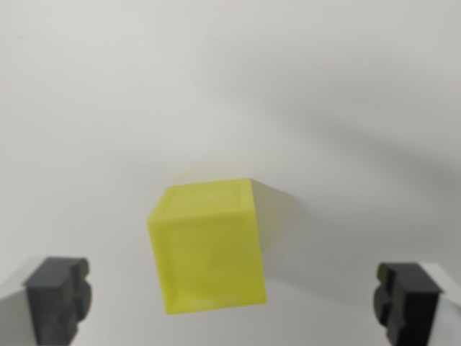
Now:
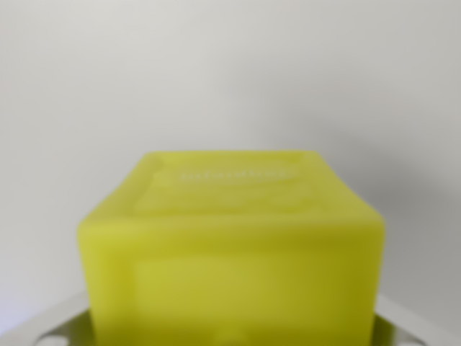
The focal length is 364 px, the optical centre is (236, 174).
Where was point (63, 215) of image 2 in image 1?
out of view
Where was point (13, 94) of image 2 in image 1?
out of view
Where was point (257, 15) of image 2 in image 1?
[224, 65]
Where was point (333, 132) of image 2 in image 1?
[353, 211]
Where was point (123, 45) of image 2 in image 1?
[41, 128]
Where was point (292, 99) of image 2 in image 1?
[289, 173]
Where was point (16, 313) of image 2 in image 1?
out of view
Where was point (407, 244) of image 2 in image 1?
out of view
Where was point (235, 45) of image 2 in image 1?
[199, 109]
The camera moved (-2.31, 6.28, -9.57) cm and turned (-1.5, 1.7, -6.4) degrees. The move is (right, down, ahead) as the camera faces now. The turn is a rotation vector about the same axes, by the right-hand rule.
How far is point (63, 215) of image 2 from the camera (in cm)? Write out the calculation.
In image 1: out of view, so can't triangulate
Estimated depth ≈ 35.2 cm
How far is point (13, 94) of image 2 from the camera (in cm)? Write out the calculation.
In image 1: out of view, so can't triangulate
Estimated depth ≈ 32.1 cm
